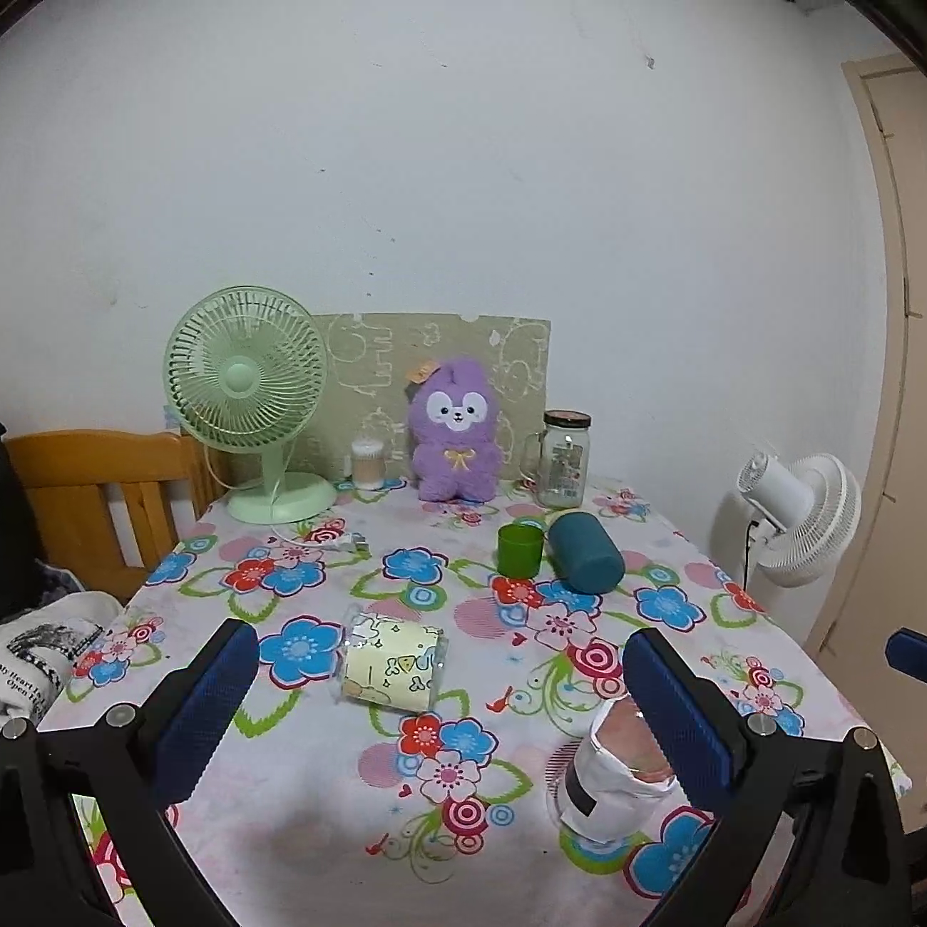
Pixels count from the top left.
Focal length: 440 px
If the jar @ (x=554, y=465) and the green fan traded places, would the green fan then be on the left or right of the jar in the photo? -> Right
Does moving the jar a short way to the right in the image take it farther from the green fan? -> Yes
Sorting the green cup and the green fan by pixel row counted from the top, largest first, which ends up first in the list: the green fan or the green cup? -> The green cup
